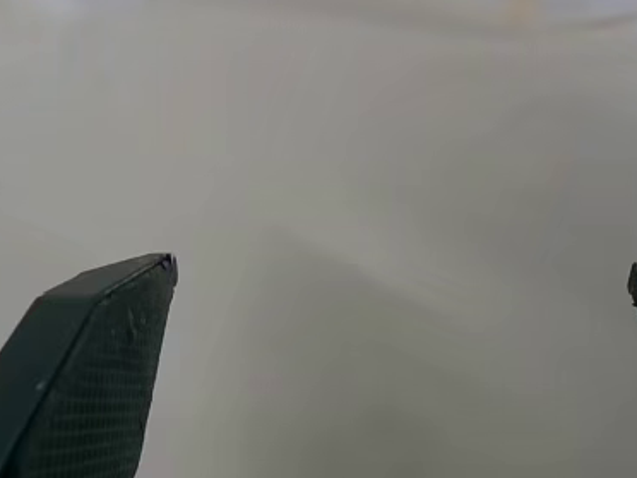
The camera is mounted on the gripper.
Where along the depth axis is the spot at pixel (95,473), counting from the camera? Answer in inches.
Depth: 2.8 inches.
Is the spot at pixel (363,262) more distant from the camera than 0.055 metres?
Yes.
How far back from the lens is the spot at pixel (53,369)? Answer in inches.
Its depth is about 2.6 inches.
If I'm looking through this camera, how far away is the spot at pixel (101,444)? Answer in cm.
7.4 centimetres or so.
